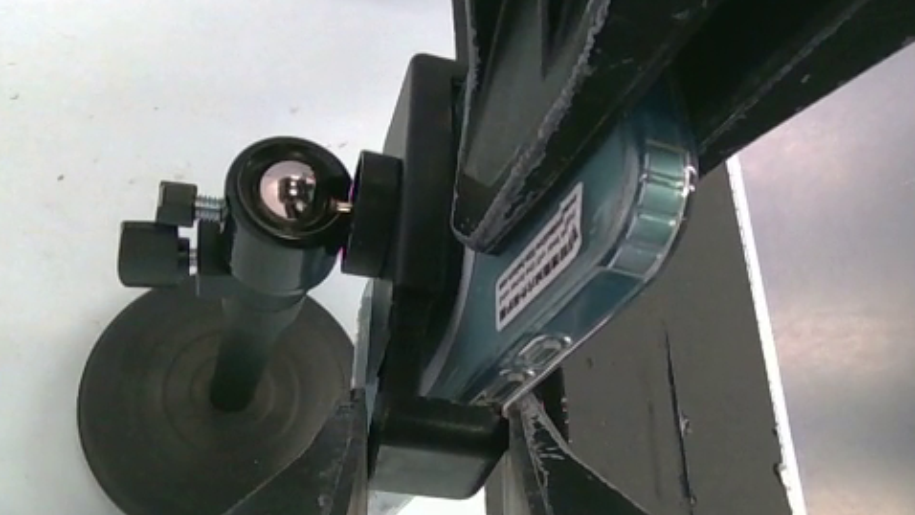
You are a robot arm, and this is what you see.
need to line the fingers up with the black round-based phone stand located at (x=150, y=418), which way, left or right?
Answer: Left.
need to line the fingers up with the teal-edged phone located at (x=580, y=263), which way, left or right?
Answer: Right.
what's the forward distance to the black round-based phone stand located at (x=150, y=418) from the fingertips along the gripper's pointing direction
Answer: 7.6 cm.
